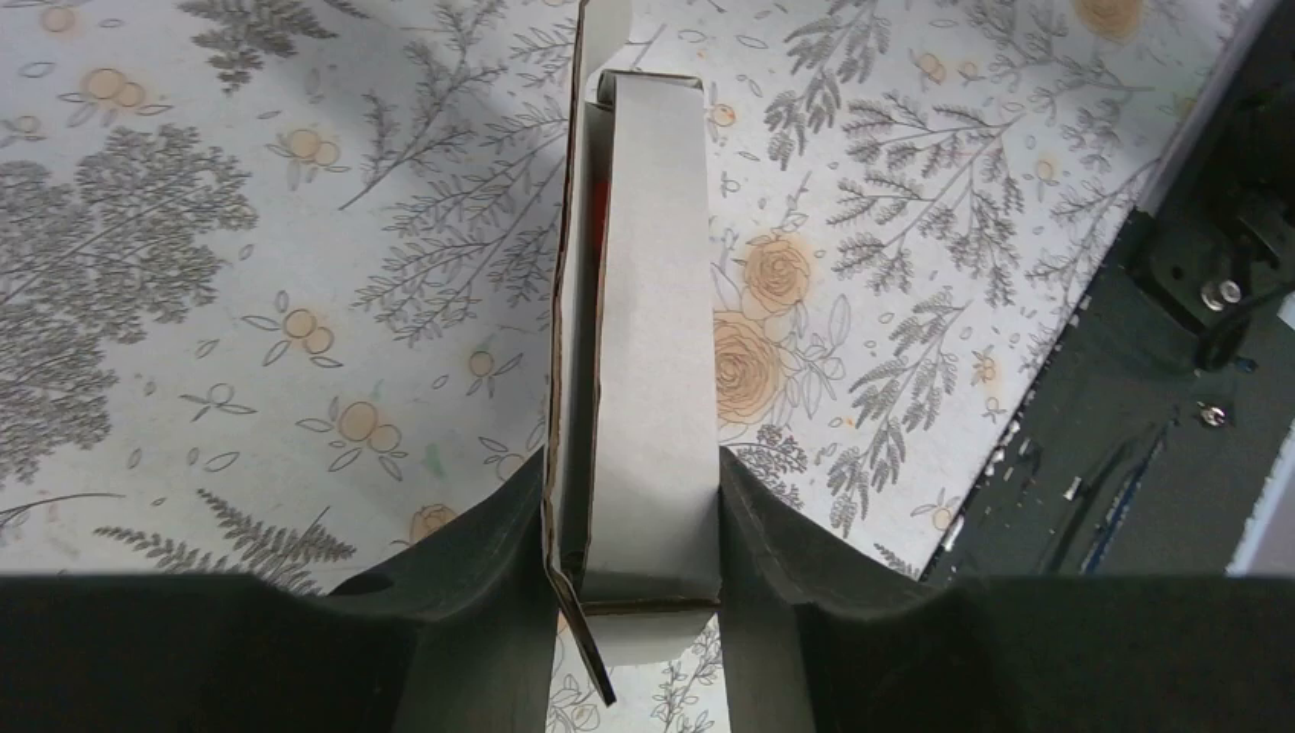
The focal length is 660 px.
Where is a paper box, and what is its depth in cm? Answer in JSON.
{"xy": [631, 469], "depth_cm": 11.7}
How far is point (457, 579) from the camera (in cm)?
7.5
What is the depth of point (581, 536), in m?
0.114
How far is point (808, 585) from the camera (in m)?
0.073
